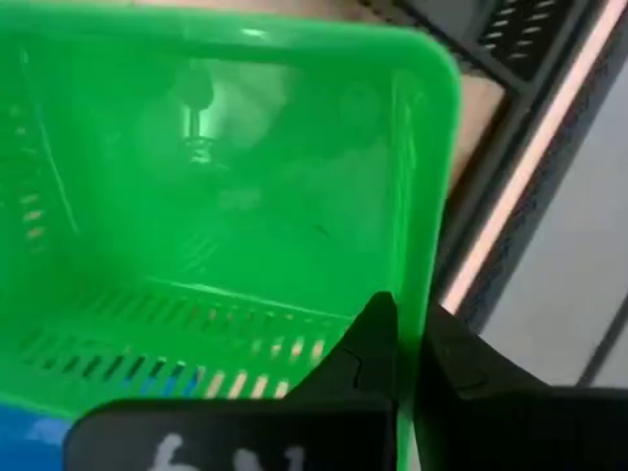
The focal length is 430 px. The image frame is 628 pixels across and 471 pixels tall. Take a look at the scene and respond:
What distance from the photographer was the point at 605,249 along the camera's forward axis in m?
1.323

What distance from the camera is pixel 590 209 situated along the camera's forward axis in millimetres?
1273

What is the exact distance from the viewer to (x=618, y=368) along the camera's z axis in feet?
4.800

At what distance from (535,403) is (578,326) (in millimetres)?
1632

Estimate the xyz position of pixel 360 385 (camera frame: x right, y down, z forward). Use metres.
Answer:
(0.007, 0.021, 0.060)

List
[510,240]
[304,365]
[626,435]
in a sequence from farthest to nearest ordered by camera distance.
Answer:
[510,240] → [304,365] → [626,435]

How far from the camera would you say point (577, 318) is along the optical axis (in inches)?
53.71

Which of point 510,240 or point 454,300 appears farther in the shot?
point 510,240

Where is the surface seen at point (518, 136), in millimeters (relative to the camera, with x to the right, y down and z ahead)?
(119, -58, 237)

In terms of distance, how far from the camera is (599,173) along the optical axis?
4.103ft

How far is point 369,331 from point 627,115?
154.5 centimetres

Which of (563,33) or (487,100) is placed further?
(487,100)

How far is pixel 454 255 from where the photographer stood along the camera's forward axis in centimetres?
24.1

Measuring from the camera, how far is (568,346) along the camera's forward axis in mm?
1383

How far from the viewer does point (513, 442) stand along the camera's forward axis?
0.042 m

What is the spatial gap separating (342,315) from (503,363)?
0.125 meters

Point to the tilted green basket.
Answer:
(412, 301)
